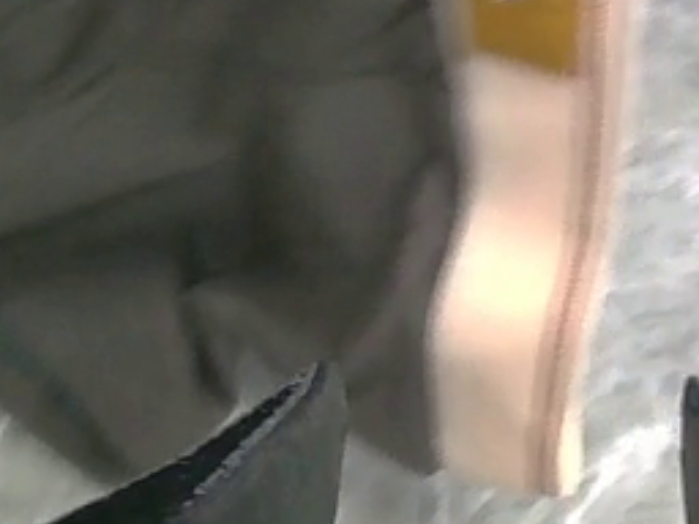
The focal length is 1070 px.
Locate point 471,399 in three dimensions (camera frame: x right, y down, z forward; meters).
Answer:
(0.027, 0.031, 0.238)

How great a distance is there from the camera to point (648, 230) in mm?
416

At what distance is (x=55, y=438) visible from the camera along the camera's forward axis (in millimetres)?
308

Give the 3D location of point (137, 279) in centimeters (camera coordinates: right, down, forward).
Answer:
(-5.7, 0.5, 31.2)

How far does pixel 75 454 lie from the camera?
0.307 meters

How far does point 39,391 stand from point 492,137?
160mm

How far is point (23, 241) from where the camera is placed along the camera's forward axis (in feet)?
0.995

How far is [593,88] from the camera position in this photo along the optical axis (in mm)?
187

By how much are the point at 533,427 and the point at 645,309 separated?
180 mm

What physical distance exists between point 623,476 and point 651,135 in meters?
0.152

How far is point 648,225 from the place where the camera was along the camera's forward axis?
41.7cm

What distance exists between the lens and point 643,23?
0.465 m

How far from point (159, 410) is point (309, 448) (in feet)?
0.595

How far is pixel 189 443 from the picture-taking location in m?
0.311

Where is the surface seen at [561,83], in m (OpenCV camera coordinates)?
(0.038, -0.032, 0.190)

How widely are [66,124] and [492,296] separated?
12.0 cm

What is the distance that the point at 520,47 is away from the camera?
0.190 meters

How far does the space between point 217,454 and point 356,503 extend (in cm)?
21.9
